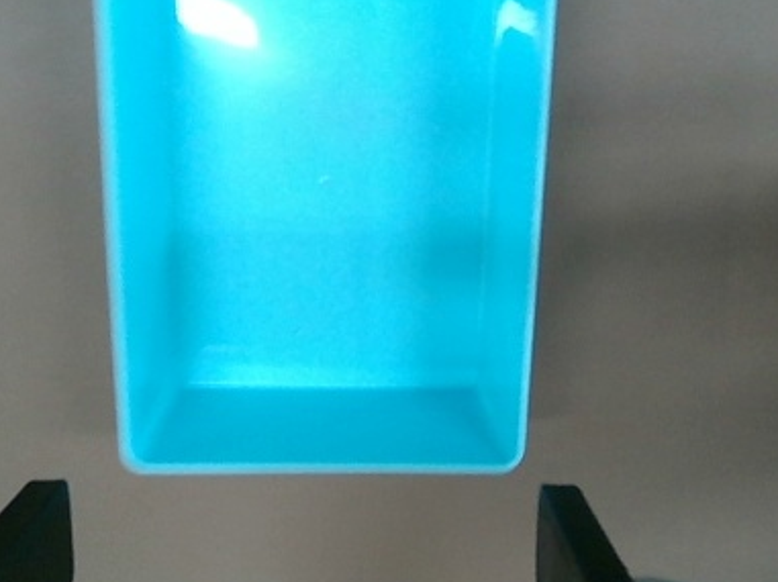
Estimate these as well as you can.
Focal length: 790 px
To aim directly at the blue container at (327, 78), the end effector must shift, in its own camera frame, up.
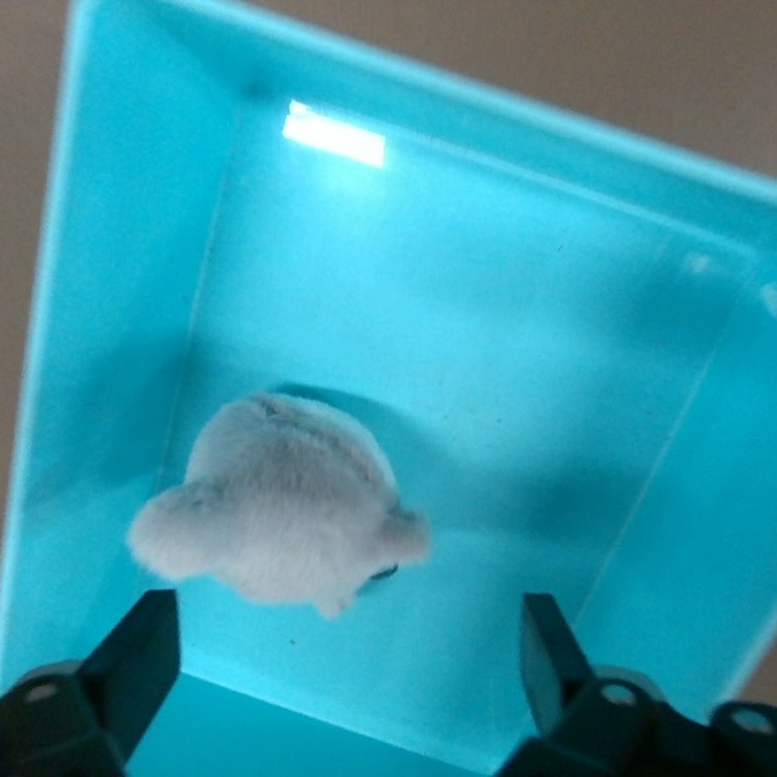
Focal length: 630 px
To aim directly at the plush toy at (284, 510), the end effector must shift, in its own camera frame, up.
